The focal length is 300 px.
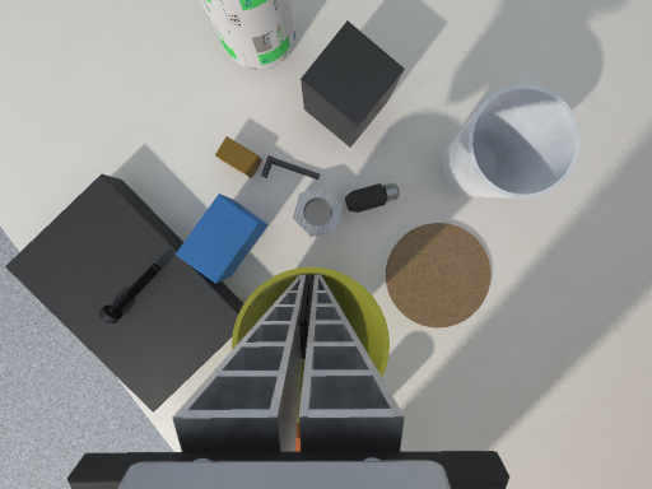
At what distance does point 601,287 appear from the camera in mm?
286

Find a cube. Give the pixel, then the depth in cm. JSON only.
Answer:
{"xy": [349, 83], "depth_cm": 22.2}

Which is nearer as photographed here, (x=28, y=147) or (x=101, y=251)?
(x=101, y=251)

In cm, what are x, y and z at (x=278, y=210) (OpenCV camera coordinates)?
(-4.4, -3.1, 27.7)

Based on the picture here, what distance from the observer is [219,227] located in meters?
0.233

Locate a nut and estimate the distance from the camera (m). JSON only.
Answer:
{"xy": [317, 195], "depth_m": 0.257}

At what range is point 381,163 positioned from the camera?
0.278 m

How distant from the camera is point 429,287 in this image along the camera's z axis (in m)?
0.278

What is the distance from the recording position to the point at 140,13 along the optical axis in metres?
0.269

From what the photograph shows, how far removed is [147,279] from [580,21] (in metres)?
0.442

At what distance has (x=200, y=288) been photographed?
0.819 feet

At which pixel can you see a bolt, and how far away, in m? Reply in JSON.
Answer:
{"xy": [127, 297], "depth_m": 0.238}

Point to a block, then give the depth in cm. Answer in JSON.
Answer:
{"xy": [222, 238], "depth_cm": 23.4}

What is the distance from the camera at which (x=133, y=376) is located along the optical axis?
25.0cm

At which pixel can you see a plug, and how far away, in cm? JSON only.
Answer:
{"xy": [372, 196], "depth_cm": 25.9}

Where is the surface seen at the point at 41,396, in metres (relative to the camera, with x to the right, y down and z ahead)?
(-0.963, 0.515, 1.028)

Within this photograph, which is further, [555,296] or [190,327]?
[555,296]

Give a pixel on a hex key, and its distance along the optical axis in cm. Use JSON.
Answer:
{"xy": [287, 166], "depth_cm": 27.1}

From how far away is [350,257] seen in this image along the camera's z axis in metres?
0.280

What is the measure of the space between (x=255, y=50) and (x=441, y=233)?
0.219 meters

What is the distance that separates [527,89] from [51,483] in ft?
5.380

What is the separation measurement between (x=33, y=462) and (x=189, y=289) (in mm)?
1375

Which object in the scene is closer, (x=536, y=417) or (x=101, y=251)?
(x=101, y=251)
